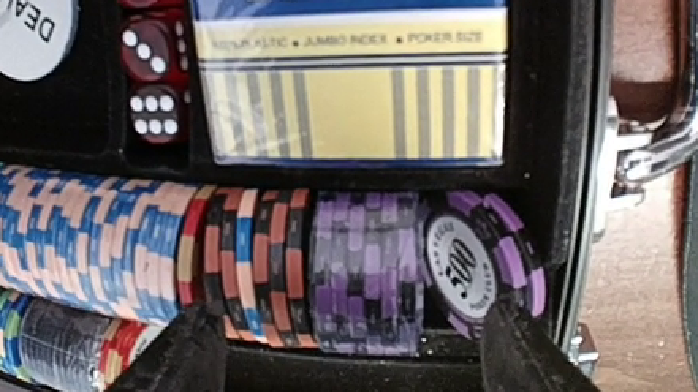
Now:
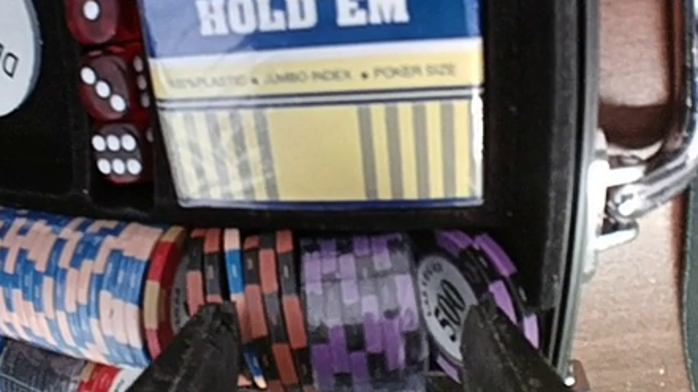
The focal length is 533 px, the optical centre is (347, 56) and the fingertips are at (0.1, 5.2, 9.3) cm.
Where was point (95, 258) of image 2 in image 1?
[131, 214]
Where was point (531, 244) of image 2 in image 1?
[546, 201]
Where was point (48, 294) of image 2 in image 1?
[82, 250]
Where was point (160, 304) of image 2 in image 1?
[194, 257]
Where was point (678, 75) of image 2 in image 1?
[682, 55]
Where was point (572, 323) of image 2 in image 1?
[582, 281]
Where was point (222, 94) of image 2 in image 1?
[264, 55]
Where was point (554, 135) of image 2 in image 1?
[569, 97]
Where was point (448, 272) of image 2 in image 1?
[460, 231]
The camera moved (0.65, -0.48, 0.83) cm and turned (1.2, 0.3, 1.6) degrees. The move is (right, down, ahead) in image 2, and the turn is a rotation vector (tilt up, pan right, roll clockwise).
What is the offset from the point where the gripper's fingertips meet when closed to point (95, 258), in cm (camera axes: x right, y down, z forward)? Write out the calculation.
In image 1: (131, 214)
Lens distortion: too large to triangulate
Estimated depth ≈ 10.5 cm
Right of the camera ≈ -5.7 cm
Down from the camera ≈ 4.5 cm
From the fingertips = (right, down, depth) - fingertips = (-5.7, 4.5, 10.5) - (0.1, 5.2, 9.3) = (-5.8, -0.7, 1.2) cm
Between the fingers? no
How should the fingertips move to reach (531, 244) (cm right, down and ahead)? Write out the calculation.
In image 1: (546, 201)
Lens distortion: too large to triangulate
Estimated depth ≈ 9.2 cm
Right of the camera ≈ 3.5 cm
Down from the camera ≈ 3.5 cm
From the fingertips = (right, down, depth) - fingertips = (3.5, 3.5, 9.2) - (0.1, 5.2, 9.3) = (3.4, -1.7, -0.1) cm
Between the fingers? maybe
